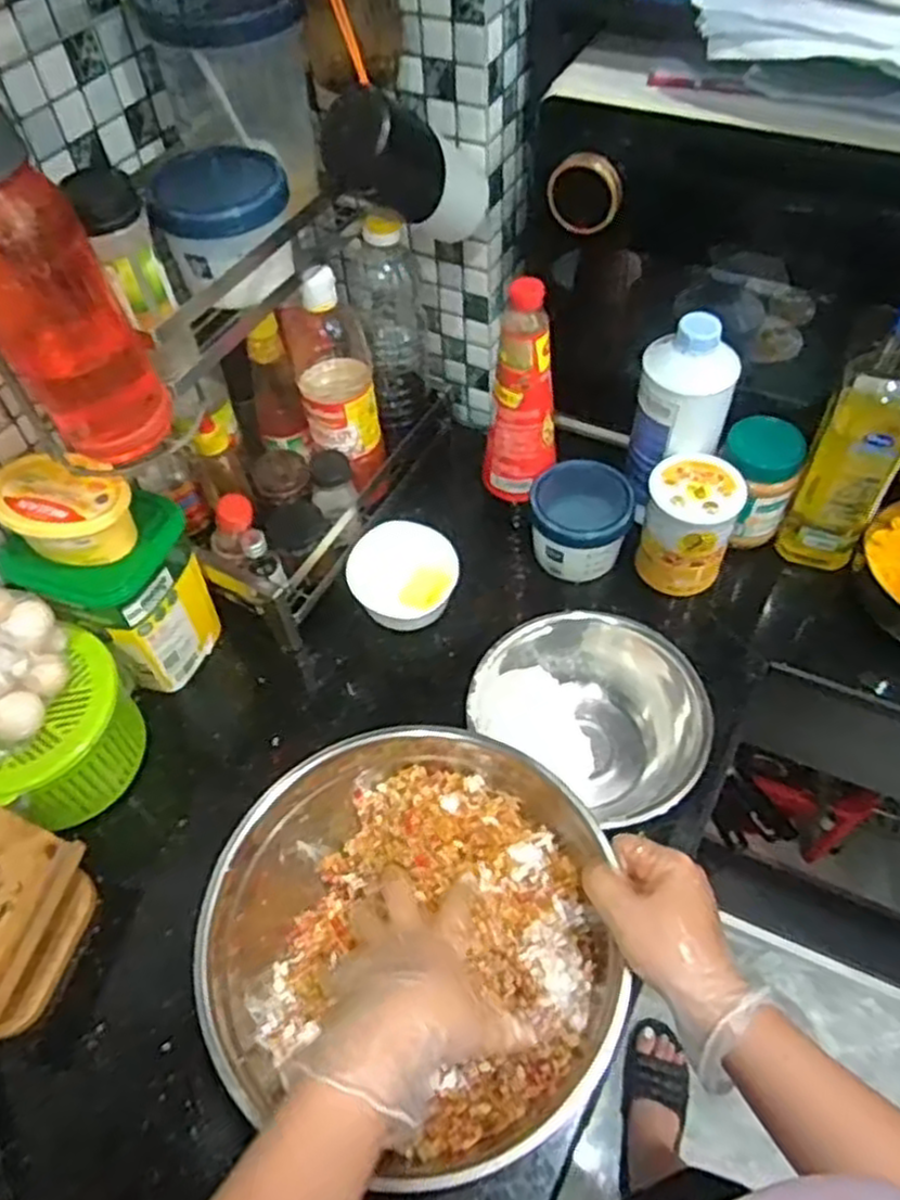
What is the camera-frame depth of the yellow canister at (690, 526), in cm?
78.7
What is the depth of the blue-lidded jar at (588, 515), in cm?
81.0
